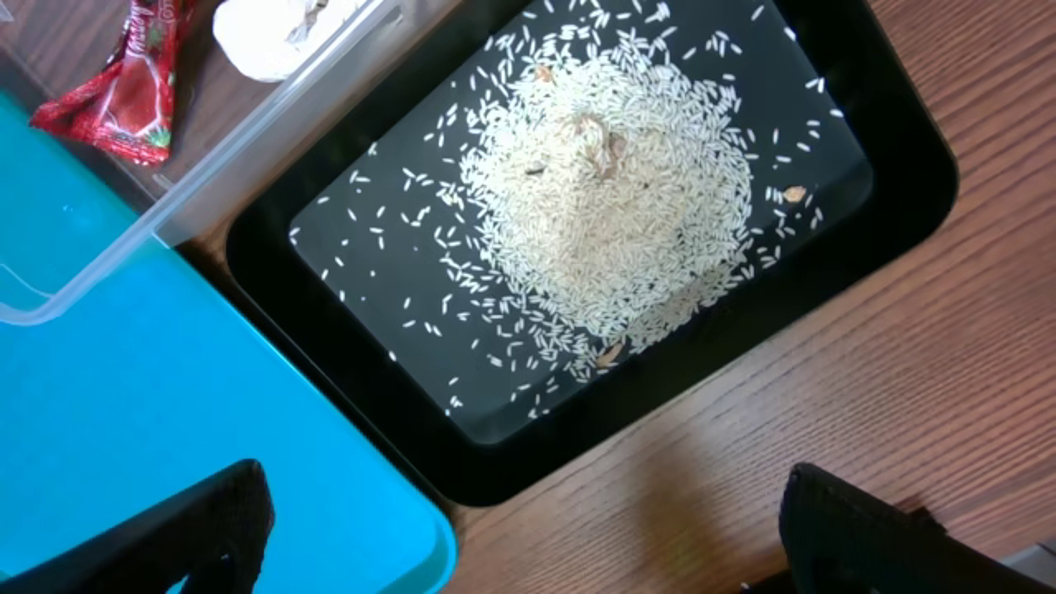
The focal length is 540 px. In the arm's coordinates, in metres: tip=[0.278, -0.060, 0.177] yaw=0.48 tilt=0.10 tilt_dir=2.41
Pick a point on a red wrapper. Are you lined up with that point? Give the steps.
Red wrapper: pixel (111, 114)
Going straight down, the gripper lands at: (538, 245)
Gap right in the image ≈ -0.202 m
Gap up in the image ≈ 0.061 m
Image right, in the arm's axes = (cos(yaw), sin(yaw)) = (cos(0.48), sin(0.48)) = (0.887, 0.462)
Image up, in the arm's axes = (-sin(yaw), cos(yaw)) = (-0.462, 0.887)
Move = gap right × image right + gap up × image up = -0.202 × (0.887, 0.462) + 0.061 × (-0.462, 0.887) = (-0.207, -0.039) m
Target = tip + move = (0.278, -0.060) + (-0.207, -0.039) = (0.071, -0.099) m
Length of the move = √((-0.207)² + (-0.039)²) = 0.211 m
Lined up (within 0.02 m)? 0.211 ≥ 0.02, so no
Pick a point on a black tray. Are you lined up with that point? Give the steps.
Black tray: pixel (479, 462)
Going straight down, the gripper lands at: (538, 245)
Gap right in the image ≈ -0.032 m
Gap up in the image ≈ -0.126 m
Image right, in the arm's axes = (cos(yaw), sin(yaw)) = (cos(0.48), sin(0.48)) = (0.887, 0.462)
Image up, in the arm's axes = (-sin(yaw), cos(yaw)) = (-0.462, 0.887)
Move = gap right × image right + gap up × image up = -0.032 × (0.887, 0.462) + (-0.126) × (-0.462, 0.887) = (0.030, -0.127) m
Target = tip + move = (0.278, -0.060) + (0.030, -0.127) = (0.308, -0.187) m
Length of the move = √(0.030² + (-0.127)²) = 0.130 m
Lined up (within 0.02 m)? 0.130 ≥ 0.02, so no
